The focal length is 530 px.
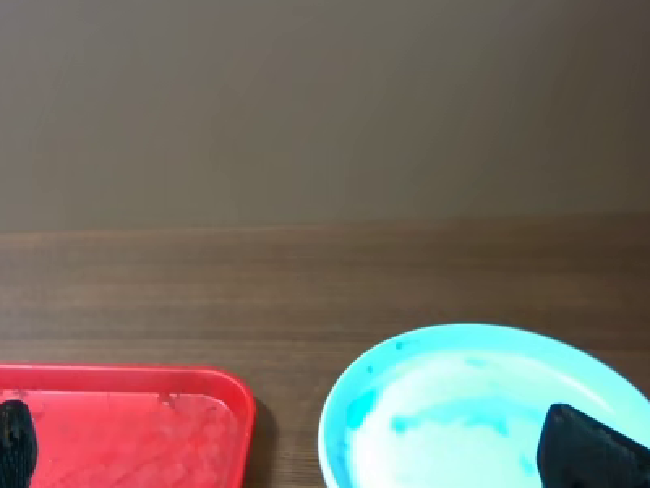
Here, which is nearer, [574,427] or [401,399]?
[574,427]

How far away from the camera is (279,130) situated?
0.57 meters

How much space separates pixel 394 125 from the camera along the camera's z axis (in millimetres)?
570

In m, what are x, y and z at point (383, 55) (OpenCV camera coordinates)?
(0.058, -0.191, 0.537)

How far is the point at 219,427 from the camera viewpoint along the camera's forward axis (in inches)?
13.35

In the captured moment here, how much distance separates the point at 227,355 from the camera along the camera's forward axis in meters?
0.41

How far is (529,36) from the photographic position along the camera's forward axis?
52.6cm

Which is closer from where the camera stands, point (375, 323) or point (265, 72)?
point (375, 323)

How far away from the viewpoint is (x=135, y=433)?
0.33m

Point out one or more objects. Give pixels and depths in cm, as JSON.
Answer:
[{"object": "tabletop", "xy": [292, 294], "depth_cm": 48.6}, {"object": "turquoise plate", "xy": [503, 432], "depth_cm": 32.1}, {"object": "red tray", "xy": [17, 380], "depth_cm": 37.5}]

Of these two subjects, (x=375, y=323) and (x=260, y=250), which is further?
(x=260, y=250)

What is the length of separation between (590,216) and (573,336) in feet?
0.78

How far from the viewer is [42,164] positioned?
599mm

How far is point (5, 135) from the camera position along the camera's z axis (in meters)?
0.58

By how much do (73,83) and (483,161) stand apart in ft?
1.50

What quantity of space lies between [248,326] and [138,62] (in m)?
0.31

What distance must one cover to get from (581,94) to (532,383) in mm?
340

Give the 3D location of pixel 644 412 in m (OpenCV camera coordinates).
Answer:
(0.176, 0.094, 0.305)
